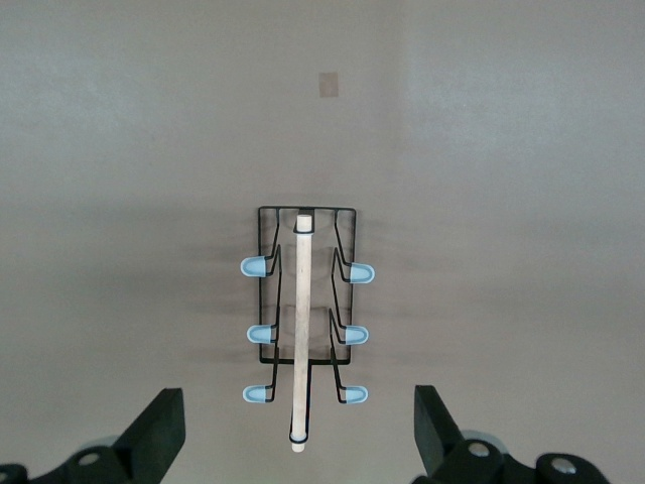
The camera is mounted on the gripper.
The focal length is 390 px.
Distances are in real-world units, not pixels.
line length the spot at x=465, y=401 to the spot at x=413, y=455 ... 4.8 inches
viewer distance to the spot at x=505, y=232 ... 21.2 inches
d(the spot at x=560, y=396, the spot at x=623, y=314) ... 6.1 inches
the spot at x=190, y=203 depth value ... 20.5 inches
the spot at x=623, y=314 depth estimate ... 22.4 inches
